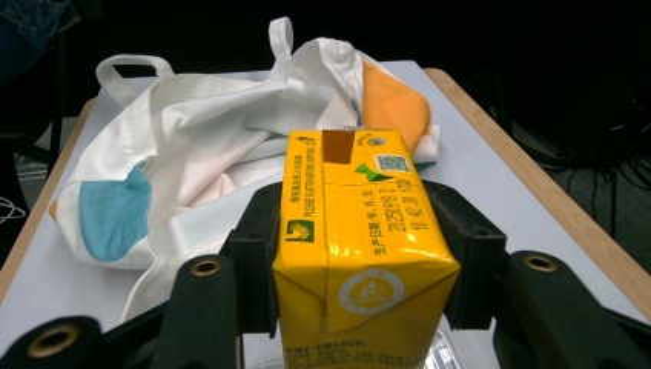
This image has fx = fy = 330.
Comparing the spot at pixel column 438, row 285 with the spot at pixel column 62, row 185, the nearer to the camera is the spot at pixel column 438, row 285.
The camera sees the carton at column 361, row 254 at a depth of 6.4 cm.
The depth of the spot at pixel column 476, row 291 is 7.1 cm.
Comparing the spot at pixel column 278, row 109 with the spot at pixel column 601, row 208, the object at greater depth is the spot at pixel column 601, row 208.
